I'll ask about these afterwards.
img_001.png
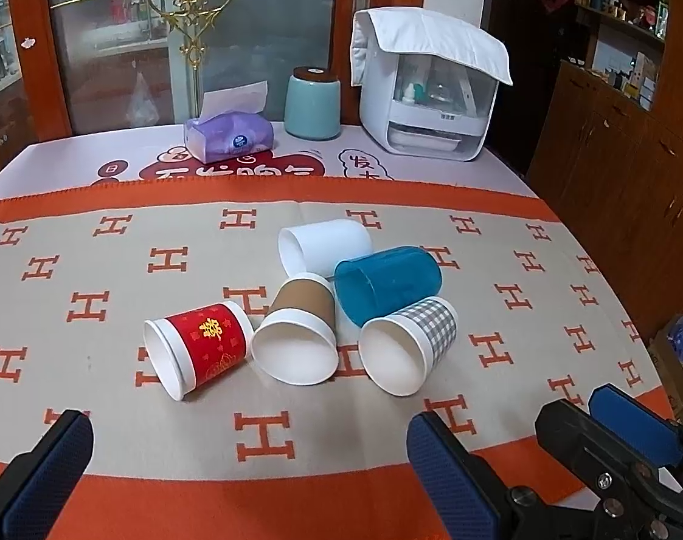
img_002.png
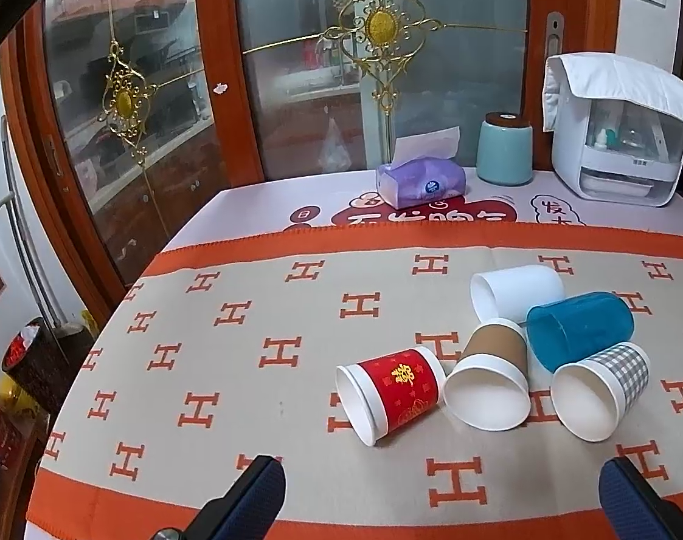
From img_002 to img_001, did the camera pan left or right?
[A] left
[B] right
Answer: [B] right
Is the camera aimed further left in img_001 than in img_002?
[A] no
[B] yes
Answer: [A] no
